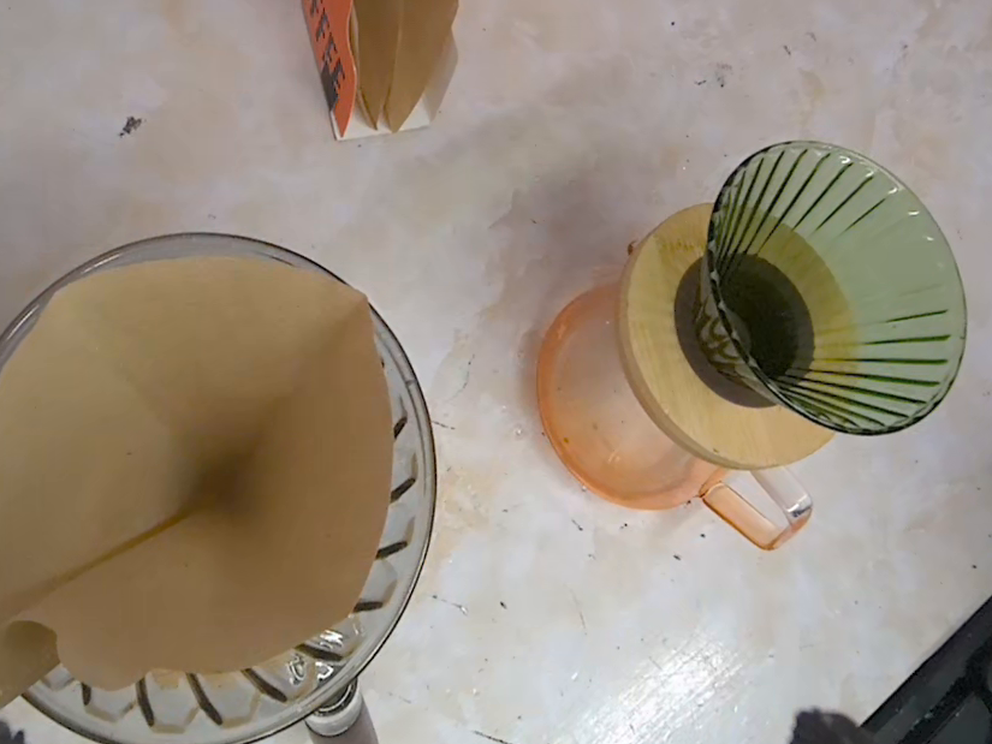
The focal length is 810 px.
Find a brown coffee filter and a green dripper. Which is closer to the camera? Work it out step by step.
Brown coffee filter: pixel (186, 453), depth: about 23.4 cm
Green dripper: pixel (848, 291), depth: about 30.5 cm
Comparison: 23.4 < 30.5
Closer: brown coffee filter
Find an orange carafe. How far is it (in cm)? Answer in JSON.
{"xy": [595, 399], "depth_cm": 34.2}
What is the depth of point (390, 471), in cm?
18.5
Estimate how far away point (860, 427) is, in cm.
26.0
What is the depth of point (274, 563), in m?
0.205
